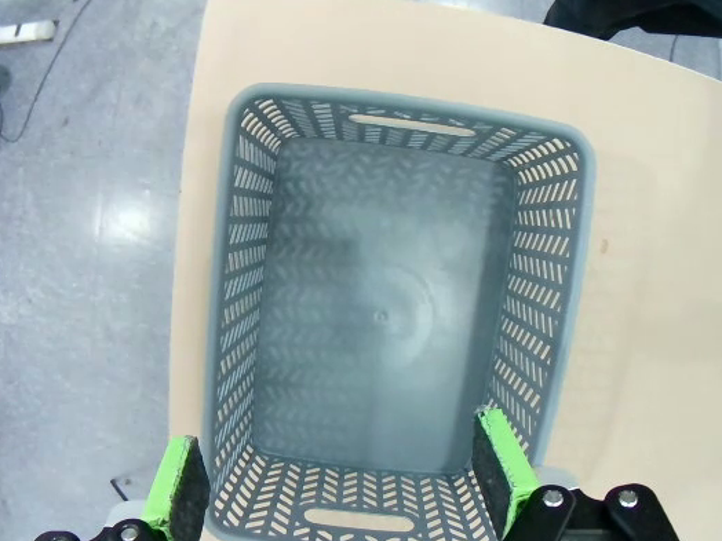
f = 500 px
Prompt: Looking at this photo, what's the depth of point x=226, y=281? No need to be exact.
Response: roughly 12 inches

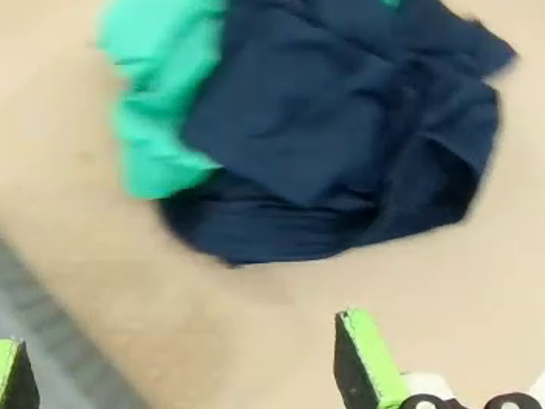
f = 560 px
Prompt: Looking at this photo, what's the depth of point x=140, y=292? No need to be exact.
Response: roughly 16 inches

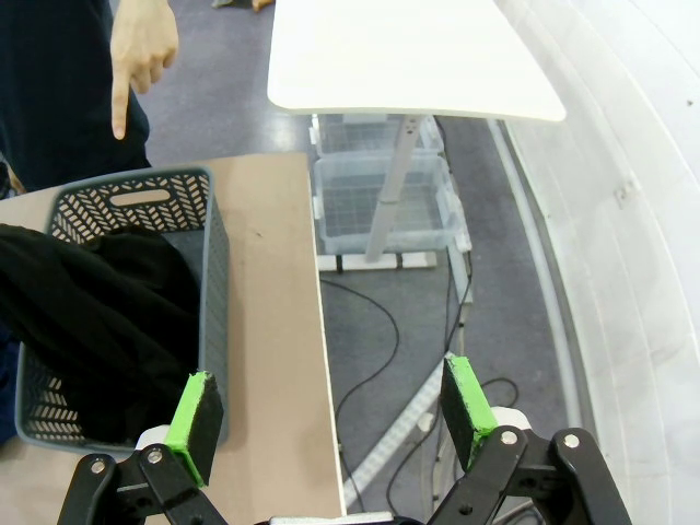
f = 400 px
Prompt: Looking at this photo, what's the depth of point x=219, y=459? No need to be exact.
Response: roughly 16 inches

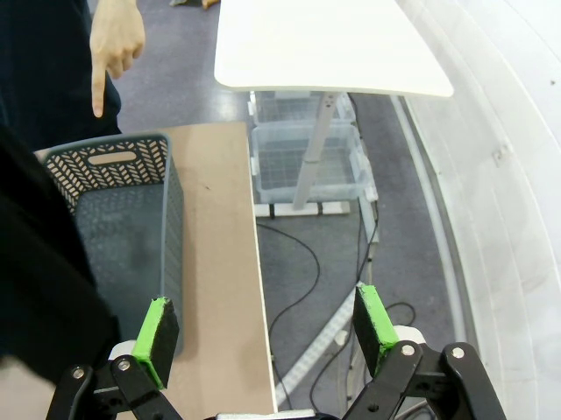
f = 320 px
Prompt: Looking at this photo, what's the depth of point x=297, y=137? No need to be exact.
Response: roughly 62 inches

